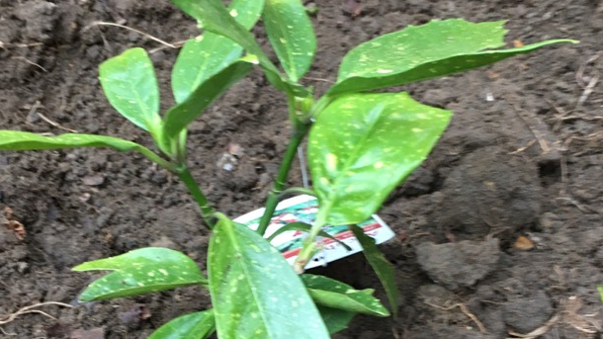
- closest to cam between the spot at pixel (131, 171) and the glossy green leaf at (273, 335)?
- I'd say the glossy green leaf at (273, 335).
- Along the viewing direction, how far away is the plastic plant label at (304, 218)?
- It's roughly 0.586 metres from the lens.
- Find the distance between the plant stem at (283, 173) and the glossy green leaf at (273, 335).
- My estimate is 0.105 metres.
- Can you tell me whether the spot at pixel (361, 32) or the plant stem at (283, 173) is closer to the camera?
- The closer one is the plant stem at (283, 173).
- Please compute the straight-line distance between the plastic plant label at (304, 218) and the spot at pixel (361, 32).
- Straight line: 0.219 metres.
- Give me the range from the camera to the spot at pixel (597, 12).
- I'd say 0.686 metres.
- Can you tell how far the spot at pixel (33, 178) is from the camera?
- Its depth is about 0.671 metres.
- how far is the spot at pixel (33, 178) from the spot at pixel (131, 171) in real life
- Somewhere around 0.070 metres.
